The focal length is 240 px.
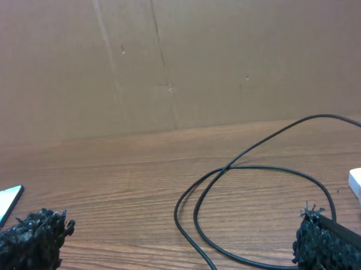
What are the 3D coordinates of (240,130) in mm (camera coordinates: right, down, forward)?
(144, -10, 586)

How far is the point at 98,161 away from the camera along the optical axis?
0.589 metres

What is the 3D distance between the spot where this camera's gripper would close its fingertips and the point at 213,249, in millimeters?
242

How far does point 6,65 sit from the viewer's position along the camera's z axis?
0.694 metres

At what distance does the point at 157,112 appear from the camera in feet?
2.165

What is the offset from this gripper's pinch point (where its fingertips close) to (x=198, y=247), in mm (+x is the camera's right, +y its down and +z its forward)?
(21, 108, 213)

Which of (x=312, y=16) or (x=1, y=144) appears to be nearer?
(x=312, y=16)

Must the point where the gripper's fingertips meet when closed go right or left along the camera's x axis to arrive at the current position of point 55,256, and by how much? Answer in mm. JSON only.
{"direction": "left", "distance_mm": 47}

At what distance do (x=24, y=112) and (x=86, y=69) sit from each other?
10.75 inches

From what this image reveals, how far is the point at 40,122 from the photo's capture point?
2.478 ft

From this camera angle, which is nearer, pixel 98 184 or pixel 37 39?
pixel 98 184

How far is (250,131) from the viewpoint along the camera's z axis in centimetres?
57.1

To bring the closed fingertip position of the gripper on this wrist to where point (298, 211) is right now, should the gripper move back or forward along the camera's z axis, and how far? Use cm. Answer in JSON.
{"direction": "forward", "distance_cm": 23.8}

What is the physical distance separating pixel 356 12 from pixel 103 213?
2.002 feet

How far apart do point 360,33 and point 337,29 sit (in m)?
0.044

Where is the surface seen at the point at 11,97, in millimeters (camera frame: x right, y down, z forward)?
(-513, -113, 739)

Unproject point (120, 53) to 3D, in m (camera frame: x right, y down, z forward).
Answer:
(-0.151, -0.206, 0.611)

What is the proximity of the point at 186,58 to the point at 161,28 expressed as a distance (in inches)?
3.50

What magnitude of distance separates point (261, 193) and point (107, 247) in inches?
9.53

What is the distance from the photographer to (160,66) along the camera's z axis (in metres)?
0.606

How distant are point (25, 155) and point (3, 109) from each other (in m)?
0.177

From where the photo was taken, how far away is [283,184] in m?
0.389

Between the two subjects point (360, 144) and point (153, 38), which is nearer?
point (360, 144)

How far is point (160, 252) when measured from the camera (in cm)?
31.9

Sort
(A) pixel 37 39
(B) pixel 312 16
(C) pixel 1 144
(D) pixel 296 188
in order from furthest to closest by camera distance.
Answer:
1. (C) pixel 1 144
2. (A) pixel 37 39
3. (B) pixel 312 16
4. (D) pixel 296 188

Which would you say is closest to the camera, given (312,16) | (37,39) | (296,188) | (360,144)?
(296,188)

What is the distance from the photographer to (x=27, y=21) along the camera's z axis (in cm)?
62.6
